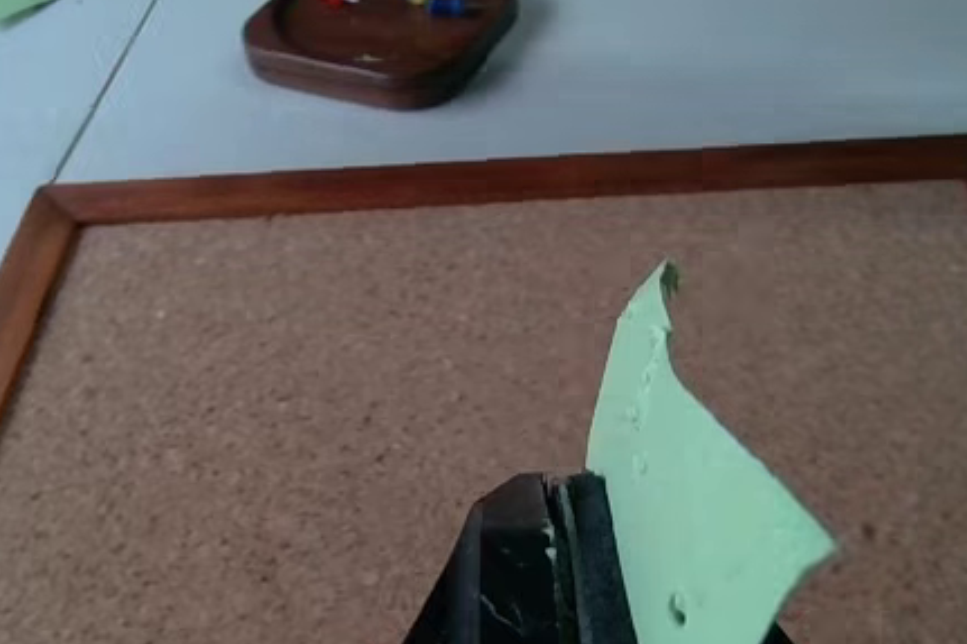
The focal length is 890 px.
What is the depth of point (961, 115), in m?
0.278
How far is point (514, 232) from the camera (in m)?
0.252
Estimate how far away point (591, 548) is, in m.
0.077
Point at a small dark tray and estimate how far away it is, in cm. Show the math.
Position in the image: (380, 28)
Opposite edges: (268, 0), (497, 46)
Apparent size = √((497 − 268)² + (46 − 0)²) = 234 px
Actual size ≈ 8.8 cm
Depth = focal length × actual size / apparent size = 890 × 8.8 / 234 = 33.5 cm
